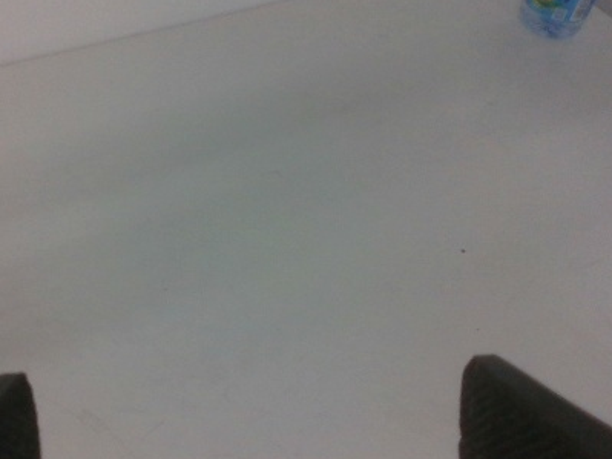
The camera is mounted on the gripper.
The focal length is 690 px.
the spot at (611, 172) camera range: 630 mm.
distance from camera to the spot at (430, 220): 564 mm.
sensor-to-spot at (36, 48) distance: 603 mm.
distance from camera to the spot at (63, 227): 506 mm.
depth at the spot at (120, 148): 575 mm.
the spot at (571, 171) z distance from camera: 626 mm.
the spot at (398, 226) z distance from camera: 554 mm.
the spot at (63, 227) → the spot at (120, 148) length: 100 mm.
